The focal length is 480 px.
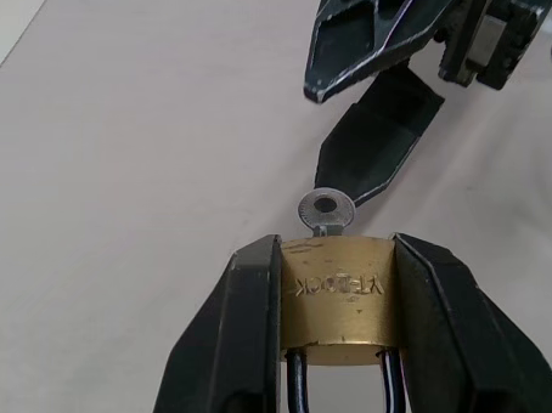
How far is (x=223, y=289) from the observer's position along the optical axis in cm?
7.8

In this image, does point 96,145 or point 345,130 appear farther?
point 96,145

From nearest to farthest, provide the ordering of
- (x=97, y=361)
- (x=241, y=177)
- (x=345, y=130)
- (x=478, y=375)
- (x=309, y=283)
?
(x=478, y=375) < (x=309, y=283) < (x=345, y=130) < (x=97, y=361) < (x=241, y=177)

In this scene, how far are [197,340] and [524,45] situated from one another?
136mm

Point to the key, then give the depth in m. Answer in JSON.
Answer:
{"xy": [327, 209], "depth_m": 0.113}

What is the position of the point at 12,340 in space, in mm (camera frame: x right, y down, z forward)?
(-115, 59, 211)

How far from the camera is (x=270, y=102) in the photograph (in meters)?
0.291

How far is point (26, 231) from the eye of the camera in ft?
0.810

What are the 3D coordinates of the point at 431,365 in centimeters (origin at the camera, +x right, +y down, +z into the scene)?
(2.3, 2.4, 7.1)

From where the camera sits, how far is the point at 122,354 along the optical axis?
0.203 m

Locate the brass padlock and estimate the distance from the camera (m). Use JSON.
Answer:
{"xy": [334, 315], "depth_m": 0.084}

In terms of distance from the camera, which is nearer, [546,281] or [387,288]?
[387,288]

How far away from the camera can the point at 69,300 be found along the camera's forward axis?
0.722ft

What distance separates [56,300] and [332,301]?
17.6cm

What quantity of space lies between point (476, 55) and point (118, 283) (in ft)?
0.576

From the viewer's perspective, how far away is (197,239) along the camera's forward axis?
0.236m

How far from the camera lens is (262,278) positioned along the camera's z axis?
0.076m

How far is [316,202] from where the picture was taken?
115 millimetres
